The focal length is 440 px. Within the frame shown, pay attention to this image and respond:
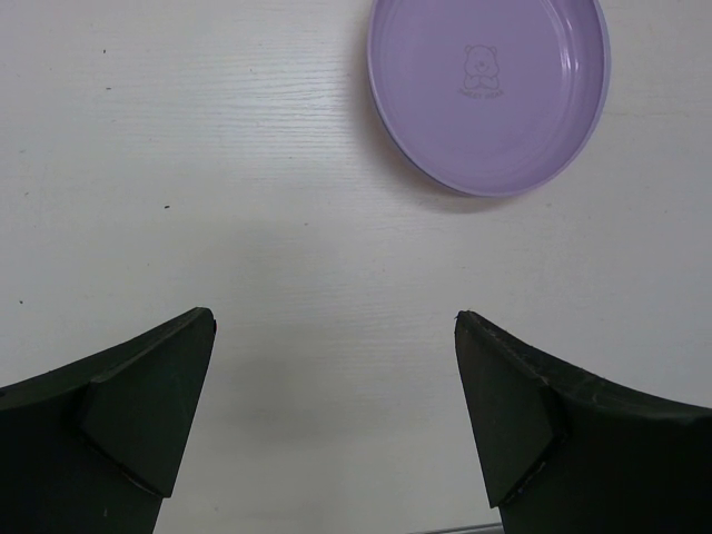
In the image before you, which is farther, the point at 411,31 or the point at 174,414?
the point at 411,31

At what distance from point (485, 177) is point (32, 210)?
1.162 ft

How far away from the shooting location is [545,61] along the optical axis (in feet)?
1.183

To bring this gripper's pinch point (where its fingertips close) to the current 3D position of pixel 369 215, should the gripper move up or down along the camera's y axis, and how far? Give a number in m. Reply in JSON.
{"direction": "up", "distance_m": 0.063}

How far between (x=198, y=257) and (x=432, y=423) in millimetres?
251

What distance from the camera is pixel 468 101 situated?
0.358 metres

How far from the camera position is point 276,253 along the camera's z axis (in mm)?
357

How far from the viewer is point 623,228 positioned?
1.289 feet

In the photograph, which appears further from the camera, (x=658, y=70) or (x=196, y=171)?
(x=658, y=70)

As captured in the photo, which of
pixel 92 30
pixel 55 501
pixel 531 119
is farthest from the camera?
pixel 531 119

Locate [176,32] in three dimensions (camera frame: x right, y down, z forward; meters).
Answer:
(-0.128, -0.179, 0.324)

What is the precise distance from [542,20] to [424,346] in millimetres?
290

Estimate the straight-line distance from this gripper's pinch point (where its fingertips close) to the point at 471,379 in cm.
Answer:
4.9

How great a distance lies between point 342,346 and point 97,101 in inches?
10.62

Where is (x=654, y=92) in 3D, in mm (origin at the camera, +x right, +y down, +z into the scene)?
(269, -156, 378)

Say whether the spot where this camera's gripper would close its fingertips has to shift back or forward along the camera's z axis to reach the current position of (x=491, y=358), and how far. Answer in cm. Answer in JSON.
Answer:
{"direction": "back", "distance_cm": 3.9}

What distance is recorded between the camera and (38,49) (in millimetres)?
314

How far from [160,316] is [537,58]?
37.6cm

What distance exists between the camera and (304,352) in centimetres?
37.2

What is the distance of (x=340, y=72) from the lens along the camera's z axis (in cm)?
34.3

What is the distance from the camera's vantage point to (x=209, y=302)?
0.356 metres

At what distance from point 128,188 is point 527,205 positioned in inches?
12.96

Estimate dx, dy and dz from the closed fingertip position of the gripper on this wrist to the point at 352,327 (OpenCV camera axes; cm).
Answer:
(0.9, 3.1, 22.5)

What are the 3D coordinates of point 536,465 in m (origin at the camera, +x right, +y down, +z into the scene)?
(0.037, 0.038, 0.084)

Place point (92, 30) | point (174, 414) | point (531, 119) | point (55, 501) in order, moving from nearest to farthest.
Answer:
1. point (55, 501)
2. point (174, 414)
3. point (92, 30)
4. point (531, 119)

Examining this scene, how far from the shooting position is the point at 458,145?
358mm

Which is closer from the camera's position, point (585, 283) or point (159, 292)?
point (159, 292)
